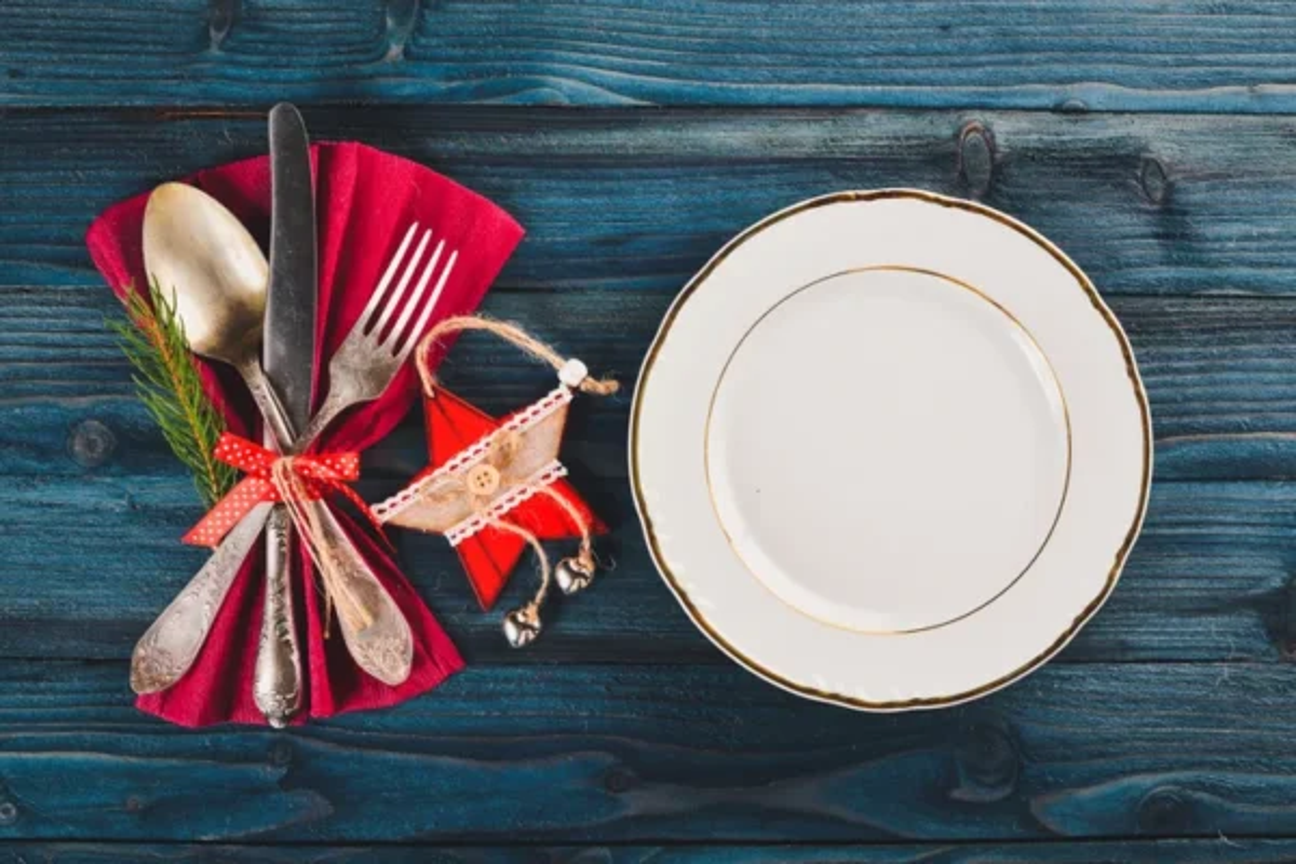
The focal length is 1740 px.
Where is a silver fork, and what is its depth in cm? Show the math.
Position in the image: (348, 389)
Opposite edges: (154, 692), (443, 243)
Apparent size = √((443 − 154)² + (692 − 243)²) = 534 px
Actual size ≈ 20.7 cm
Depth = focal length × actual size ÷ apparent size = 1740 × 20.7 ÷ 534 = 67.4 cm
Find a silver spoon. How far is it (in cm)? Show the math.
Position in the image: (234, 335)
Opposite edges: (182, 184), (376, 677)
Apparent size = √((376 − 182)² + (677 − 184)²) = 530 px
Actual size ≈ 20.3 cm
Depth = focal length × actual size ÷ apparent size = 1740 × 20.3 ÷ 530 = 66.6 cm
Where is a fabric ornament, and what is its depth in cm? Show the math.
Position in the image: (500, 480)
Opposite edges: (478, 316), (525, 644)
Apparent size = √((525 − 478)² + (644 − 316)²) = 331 px
Actual size ≈ 12.9 cm
Depth = focal length × actual size ÷ apparent size = 1740 × 12.9 ÷ 331 = 67.8 cm
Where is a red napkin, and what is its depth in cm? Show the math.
Position in the image: (346, 286)
Opposite edges: (260, 722), (355, 147)
Apparent size = √((355 − 260)² + (722 − 147)²) = 583 px
Actual size ≈ 22.8 cm
Depth = focal length × actual size ÷ apparent size = 1740 × 22.8 ÷ 583 = 68.0 cm
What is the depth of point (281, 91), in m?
0.693
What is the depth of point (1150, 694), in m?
0.701
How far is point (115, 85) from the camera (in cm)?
69.6
